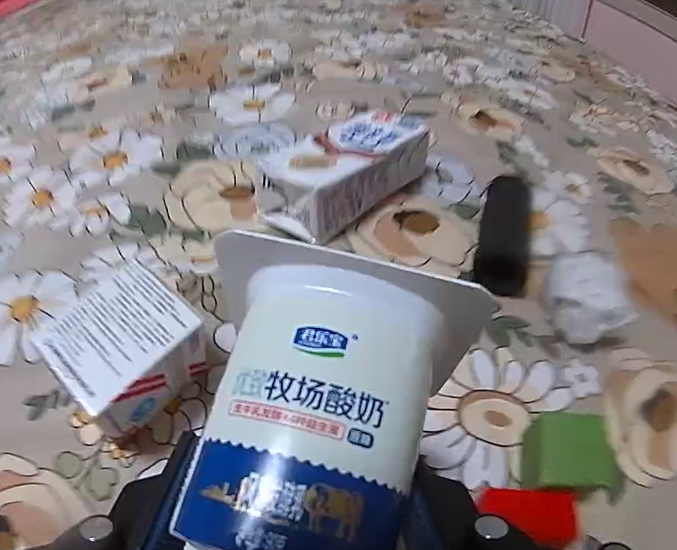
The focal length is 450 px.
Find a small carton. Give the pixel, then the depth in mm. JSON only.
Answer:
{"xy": [123, 340], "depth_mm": 145}

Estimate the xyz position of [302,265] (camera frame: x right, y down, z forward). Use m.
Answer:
(-0.007, -0.002, 0.093)

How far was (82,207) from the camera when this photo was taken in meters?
0.26

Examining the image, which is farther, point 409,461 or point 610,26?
point 610,26

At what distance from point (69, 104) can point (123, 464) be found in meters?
0.42

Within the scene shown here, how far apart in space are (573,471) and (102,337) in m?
0.18

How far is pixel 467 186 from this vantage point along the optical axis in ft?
0.99

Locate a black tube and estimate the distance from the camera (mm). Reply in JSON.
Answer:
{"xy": [502, 245], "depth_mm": 223}

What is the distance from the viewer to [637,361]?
0.648ft

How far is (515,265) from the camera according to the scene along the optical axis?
219 mm

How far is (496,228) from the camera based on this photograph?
0.23 m

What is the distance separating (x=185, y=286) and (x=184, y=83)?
0.30 m

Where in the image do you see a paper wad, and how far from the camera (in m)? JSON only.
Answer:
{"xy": [586, 300], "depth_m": 0.191}

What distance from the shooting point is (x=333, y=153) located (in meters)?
0.25

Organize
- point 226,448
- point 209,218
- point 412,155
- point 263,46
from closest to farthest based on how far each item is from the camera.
point 226,448 → point 209,218 → point 412,155 → point 263,46

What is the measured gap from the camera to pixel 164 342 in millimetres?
148

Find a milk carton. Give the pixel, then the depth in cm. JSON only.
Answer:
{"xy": [353, 172], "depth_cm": 23.8}

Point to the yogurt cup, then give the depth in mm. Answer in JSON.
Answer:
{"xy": [320, 424], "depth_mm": 75}

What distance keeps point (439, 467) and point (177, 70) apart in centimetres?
47.8

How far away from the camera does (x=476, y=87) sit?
448mm

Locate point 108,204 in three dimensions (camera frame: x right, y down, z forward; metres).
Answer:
(-0.147, -0.050, 0.261)

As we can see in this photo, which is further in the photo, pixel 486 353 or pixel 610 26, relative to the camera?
pixel 610 26
